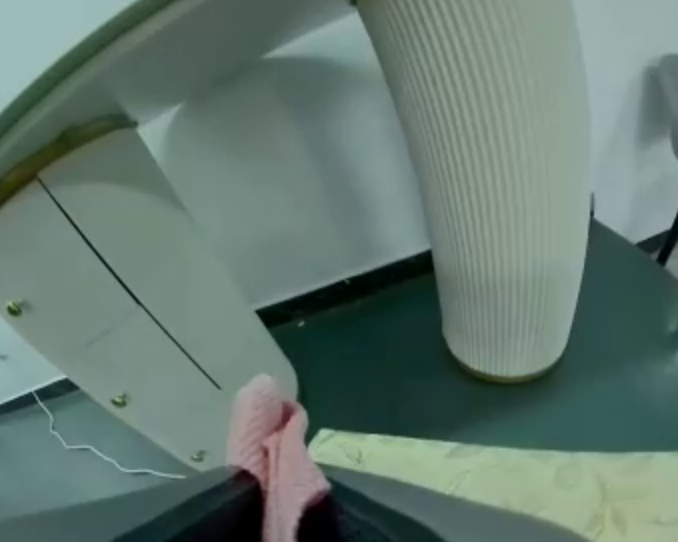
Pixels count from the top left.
1. does the spot at (13, 371) exceed 20 in in distance from the camera
Answer yes or no.
yes
2. Please compute the straight-line distance between the spot at (151, 359) and the spot at (13, 371). Report lengths in inches.
64.5 in
3. depth of the spot at (181, 135)
Report lengths in inches.
27.0 in
4. How far does the camera sit from the spot at (421, 399)? Report lengths in inches.
25.7 in
5. distance camera the spot at (343, 415)
Report lengths in inches.
26.4 in
6. Range to the spot at (151, 359)? Report lengths in inches.
15.7 in
7. What is the distance between the camera and the spot at (321, 71)? Report lengths in inches.
26.5 in
